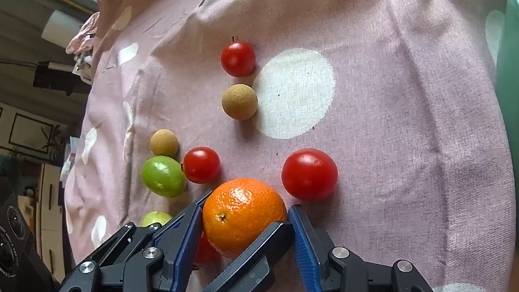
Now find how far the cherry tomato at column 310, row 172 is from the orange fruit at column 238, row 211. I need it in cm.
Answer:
About 4 centimeters.
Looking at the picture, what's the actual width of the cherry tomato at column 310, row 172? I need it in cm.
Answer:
About 3 centimeters.
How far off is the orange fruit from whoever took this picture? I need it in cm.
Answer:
About 10 centimeters.
